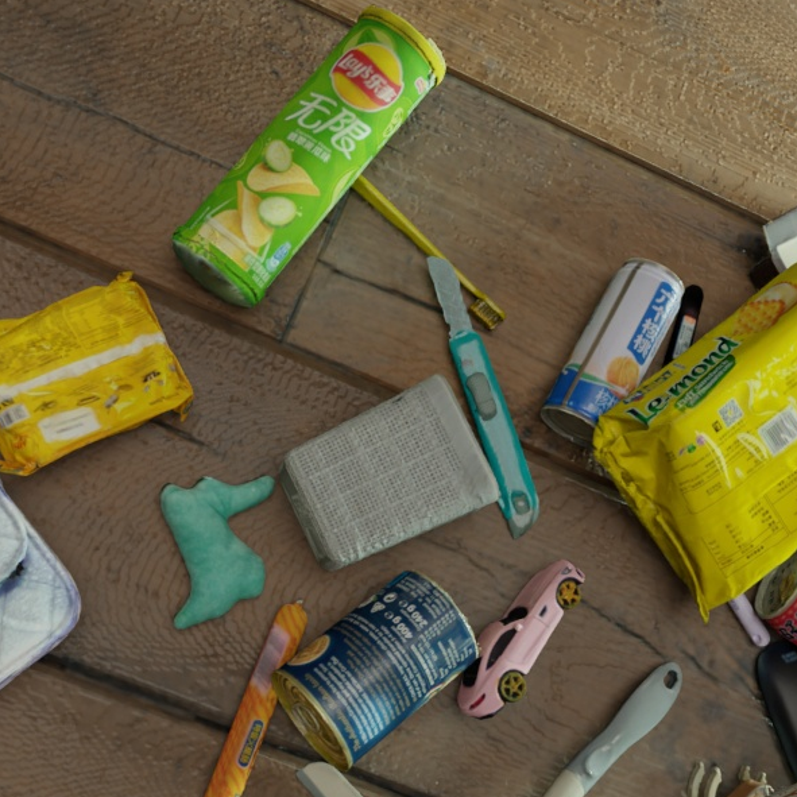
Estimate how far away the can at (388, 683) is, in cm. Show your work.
Edges: (297, 729), (453, 599)
Physical span parallel to the image plane ≈ 12.7 cm
Span in pixels = √((453 − 297)² + (729 − 599)²) = 203 px
Focal length ≈ 1240 px
Depth = focal length × physical span ÷ span in pixels = 1240 × 12.7 ÷ 203 = 77.6 cm
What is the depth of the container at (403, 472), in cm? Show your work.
Edges: (297, 518), (473, 432)
Physical span parallel to the image plane ≈ 12.8 cm
Span in pixels = √((473 − 297)² + (518 − 432)²) = 196 px
Depth = focal length × physical span ÷ span in pixels = 1240 × 12.8 ÷ 196 = 81.0 cm
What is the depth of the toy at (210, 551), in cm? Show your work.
Edges: (208, 476), (207, 620)
Physical span parallel to the image plane ≈ 9.3 cm
Span in pixels = √((208 − 207)² + (620 − 476)²) = 144 px
Depth = focal length × physical span ÷ span in pixels = 1240 × 9.3 ÷ 144 = 80.1 cm
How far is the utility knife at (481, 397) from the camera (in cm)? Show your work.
Edges: (437, 256), (528, 530)
Physical span parallel to the image plane ≈ 20.2 cm
Span in pixels = √((528 − 437)² + (530 − 256)²) = 289 px
Depth = focal length × physical span ÷ span in pixels = 1240 × 20.2 ÷ 289 = 86.7 cm
